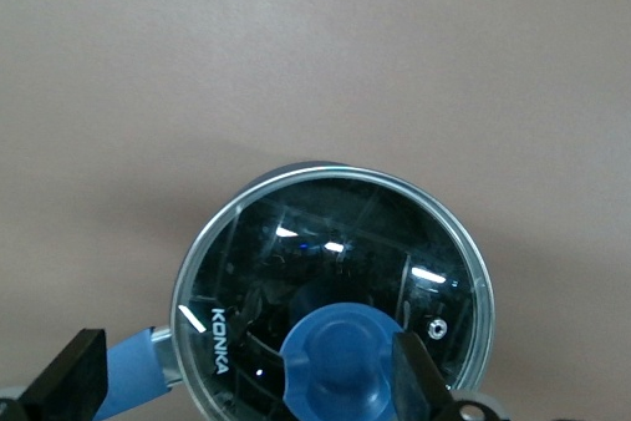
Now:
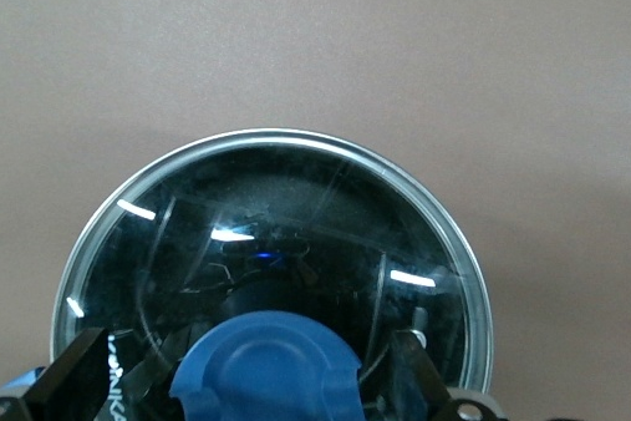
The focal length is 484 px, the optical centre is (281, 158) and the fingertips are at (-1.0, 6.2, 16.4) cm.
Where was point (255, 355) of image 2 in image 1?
[335, 331]
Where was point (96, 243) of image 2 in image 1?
[207, 242]
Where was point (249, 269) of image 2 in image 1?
[312, 261]
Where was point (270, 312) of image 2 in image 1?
[349, 303]
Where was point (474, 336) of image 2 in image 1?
[480, 326]
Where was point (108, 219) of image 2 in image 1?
[217, 227]
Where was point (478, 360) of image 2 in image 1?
[481, 343]
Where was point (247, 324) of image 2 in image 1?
[332, 310]
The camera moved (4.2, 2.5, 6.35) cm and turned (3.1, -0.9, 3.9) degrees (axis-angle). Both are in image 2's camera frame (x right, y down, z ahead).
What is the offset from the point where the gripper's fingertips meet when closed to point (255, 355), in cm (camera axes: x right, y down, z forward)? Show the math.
Match in image 1: (335, 331)
Lens distortion: small
With the camera's turn undone = (335, 331) rotated by (-3.1, 0.9, -3.9) degrees = (357, 357)
Disparity in x = 357 − 255 = 102 px
Pixels from centre = 357 − 281 = 76 px
Depth = (focal length × move right − pixels from centre × move ahead) / disparity = (484 × 4.2 − 76 × 6.35) / 102 = (2032.8 − 482.6) / 102 = 1550.2 / 102 = 15.2 cm
Right of the camera = (x − centre x) × depth / focal length = (255 − 281) × 15.2 / 484 = -0.8 cm
Down from the camera = (y − centre y) × depth / focal length = (355 − 158) × 15.2 / 484 = 6.2 cm
Offset = (right, down, depth) − fingertips = (-0.8, 6.2, 15.2) − (-1.0, 6.2, 16.4) = (0.2, 0.0, -1.2) cm
Between the fingers? yes
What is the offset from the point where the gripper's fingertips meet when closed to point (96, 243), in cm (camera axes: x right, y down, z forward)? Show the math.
Match in image 1: (207, 242)
Lens distortion: small
With the camera's turn undone = (207, 242) rotated by (-3.1, 0.9, -3.9) degrees = (221, 274)
Disparity in x = 221 − 96 = 125 px
Pixels from centre = 221 − 281 = -60 px
Depth = (focal length × move right − pixels from centre × move ahead) / disparity = (484 × 4.2 − (-60) × 6.35) / 125 = (2032.8 − (-381)) / 125 = 2413.8 / 125 = 19.3 cm
Right of the camera = (x − centre x) × depth / focal length = (96 − 281) × 19.3 / 484 = -7.4 cm
Down from the camera = (y − centre y) × depth / focal length = (243 − 158) × 19.3 / 484 = 3.4 cm
Offset = (right, down, depth) − fingertips = (-7.4, 3.4, 19.3) − (-1.0, 6.2, 16.4) = (-6.4, -2.8, 2.9) cm
Between the fingers? no
